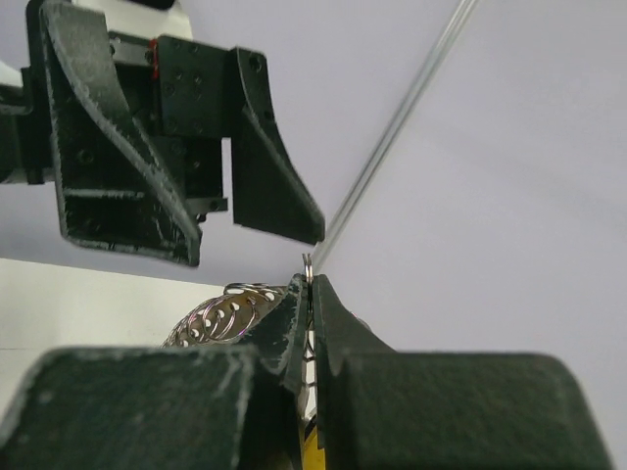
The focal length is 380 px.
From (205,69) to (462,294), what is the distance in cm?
67.4

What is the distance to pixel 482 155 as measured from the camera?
2.541 ft

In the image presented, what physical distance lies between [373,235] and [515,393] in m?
0.92

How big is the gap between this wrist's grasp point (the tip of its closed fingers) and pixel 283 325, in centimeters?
5.7

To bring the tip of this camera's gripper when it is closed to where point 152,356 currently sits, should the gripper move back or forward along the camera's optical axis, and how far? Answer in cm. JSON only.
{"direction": "back", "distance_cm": 11.6}

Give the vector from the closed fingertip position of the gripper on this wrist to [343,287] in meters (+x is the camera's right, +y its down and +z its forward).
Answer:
(0.075, 0.110, 0.836)

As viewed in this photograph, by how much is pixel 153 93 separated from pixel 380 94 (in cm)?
78.4

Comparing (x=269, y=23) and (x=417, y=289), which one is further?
(x=417, y=289)

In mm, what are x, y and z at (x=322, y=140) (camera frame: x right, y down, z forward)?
(18, -225, 883)

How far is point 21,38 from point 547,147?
2.822 ft

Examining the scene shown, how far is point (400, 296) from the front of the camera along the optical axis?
0.85 m

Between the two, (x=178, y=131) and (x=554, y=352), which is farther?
(x=554, y=352)

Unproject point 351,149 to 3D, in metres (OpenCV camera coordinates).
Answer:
(0.089, -0.217, 0.938)

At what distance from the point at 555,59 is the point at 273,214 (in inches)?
30.21

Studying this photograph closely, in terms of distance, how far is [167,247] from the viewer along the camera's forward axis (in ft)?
0.47

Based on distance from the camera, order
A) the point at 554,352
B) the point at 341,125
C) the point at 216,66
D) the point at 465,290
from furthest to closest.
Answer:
the point at 341,125, the point at 465,290, the point at 554,352, the point at 216,66

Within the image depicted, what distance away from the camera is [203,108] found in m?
0.21

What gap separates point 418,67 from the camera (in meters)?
0.91

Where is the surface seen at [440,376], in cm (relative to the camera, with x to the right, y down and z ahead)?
(1.1, 1.2, 3.3)

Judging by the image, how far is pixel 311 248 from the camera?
3.446 ft

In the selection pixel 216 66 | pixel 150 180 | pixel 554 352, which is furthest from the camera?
pixel 554 352

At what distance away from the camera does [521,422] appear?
0.03 metres

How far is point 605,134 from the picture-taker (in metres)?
0.62

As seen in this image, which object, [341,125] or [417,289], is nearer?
[417,289]

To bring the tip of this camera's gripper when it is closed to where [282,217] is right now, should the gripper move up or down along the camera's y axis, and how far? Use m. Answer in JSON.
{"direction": "up", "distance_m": 0.028}

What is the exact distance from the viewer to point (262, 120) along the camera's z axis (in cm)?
20.0

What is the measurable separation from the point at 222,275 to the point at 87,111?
80.2 cm
